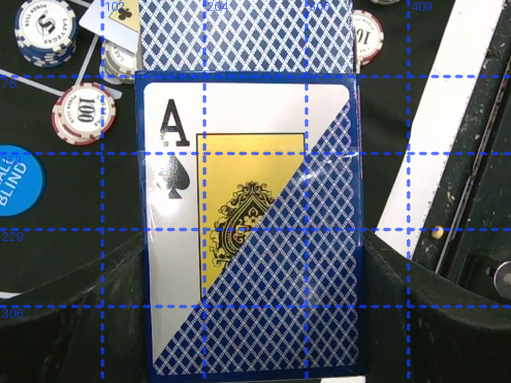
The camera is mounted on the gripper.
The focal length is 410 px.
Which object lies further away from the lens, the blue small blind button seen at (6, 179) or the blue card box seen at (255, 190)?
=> The blue small blind button
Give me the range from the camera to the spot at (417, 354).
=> ~7.4 cm
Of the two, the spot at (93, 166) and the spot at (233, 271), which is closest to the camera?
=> The spot at (233, 271)
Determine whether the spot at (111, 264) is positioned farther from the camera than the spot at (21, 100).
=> No
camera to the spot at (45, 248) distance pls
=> ~29.8 cm
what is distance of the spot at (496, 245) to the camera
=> ~31.4 cm
